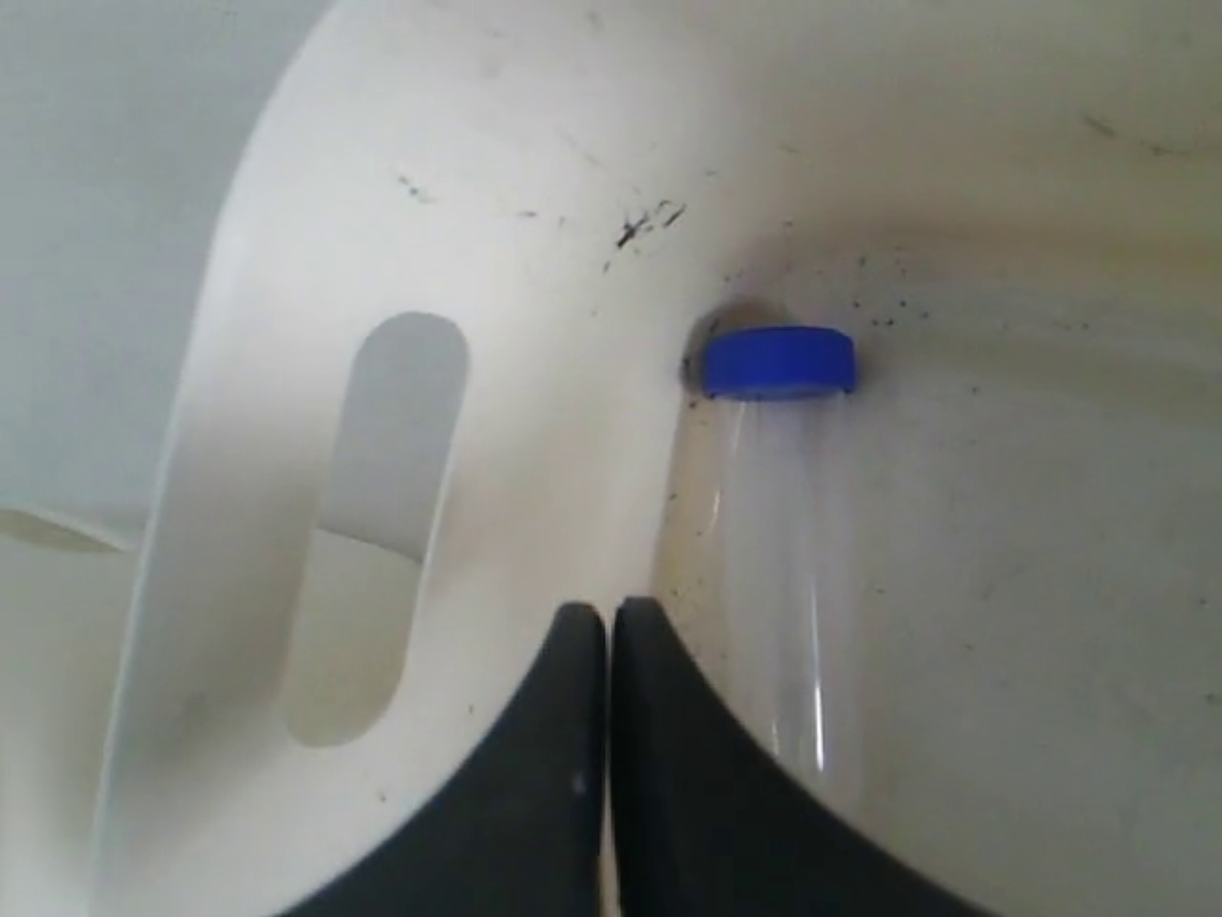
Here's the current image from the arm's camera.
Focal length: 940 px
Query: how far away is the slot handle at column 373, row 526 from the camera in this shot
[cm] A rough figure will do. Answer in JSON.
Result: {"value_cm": 31}
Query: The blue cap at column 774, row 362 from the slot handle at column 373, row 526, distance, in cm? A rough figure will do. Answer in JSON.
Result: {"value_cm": 16}
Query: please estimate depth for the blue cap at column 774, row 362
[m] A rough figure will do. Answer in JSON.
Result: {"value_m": 0.21}
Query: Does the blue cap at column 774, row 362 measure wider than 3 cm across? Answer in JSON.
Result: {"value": false}
